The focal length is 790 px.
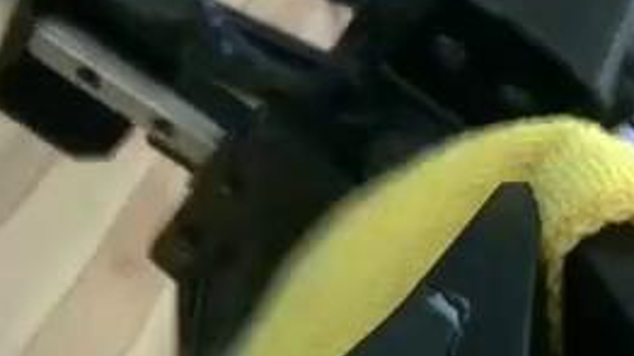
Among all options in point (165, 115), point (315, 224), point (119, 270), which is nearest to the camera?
point (315, 224)

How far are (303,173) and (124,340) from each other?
0.914 feet

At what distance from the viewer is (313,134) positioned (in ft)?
0.57

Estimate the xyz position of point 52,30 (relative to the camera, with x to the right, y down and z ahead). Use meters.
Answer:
(-0.058, -0.034, 0.188)

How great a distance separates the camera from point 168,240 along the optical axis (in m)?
0.20

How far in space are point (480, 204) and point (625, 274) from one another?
3.0 centimetres

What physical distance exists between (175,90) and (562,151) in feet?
0.38

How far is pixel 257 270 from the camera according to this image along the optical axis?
168 mm

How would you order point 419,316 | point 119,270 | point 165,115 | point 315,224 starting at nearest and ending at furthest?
point 419,316
point 315,224
point 165,115
point 119,270

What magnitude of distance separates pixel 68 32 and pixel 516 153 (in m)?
0.12

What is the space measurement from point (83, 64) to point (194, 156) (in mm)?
32

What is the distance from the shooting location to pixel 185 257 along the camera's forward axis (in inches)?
7.49

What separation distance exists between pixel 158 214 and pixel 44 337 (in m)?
0.10

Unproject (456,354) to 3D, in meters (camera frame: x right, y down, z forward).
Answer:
(0.011, 0.014, 0.062)

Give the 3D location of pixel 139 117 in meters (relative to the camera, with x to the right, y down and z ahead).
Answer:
(-0.040, -0.015, 0.194)

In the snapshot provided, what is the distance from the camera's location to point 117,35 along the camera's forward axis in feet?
0.63

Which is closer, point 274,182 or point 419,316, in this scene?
point 419,316

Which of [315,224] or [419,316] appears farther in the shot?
[315,224]

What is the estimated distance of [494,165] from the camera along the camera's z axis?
0.339ft

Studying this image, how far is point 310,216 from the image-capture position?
167 millimetres

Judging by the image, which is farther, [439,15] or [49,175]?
[49,175]

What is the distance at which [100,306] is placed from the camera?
431 mm

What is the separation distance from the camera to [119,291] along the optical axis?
440 millimetres
